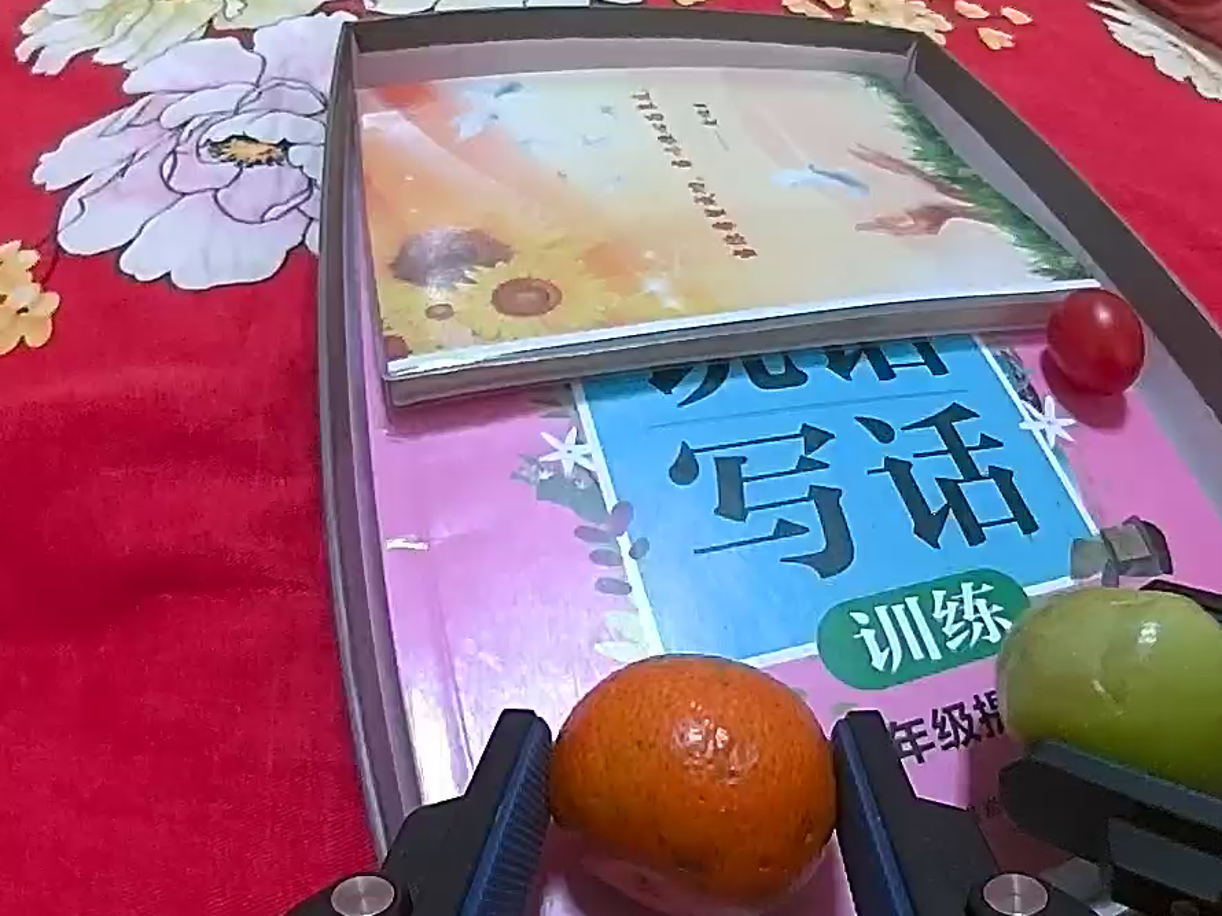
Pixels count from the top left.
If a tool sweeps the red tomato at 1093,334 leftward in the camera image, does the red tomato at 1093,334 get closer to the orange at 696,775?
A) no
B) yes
B) yes
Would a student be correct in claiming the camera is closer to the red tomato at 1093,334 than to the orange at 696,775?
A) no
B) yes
A) no
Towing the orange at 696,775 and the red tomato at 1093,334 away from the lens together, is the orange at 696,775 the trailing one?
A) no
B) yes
B) yes
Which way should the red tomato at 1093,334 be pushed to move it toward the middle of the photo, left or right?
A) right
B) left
B) left
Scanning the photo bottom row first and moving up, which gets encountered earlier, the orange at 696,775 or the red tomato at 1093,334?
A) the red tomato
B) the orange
B) the orange
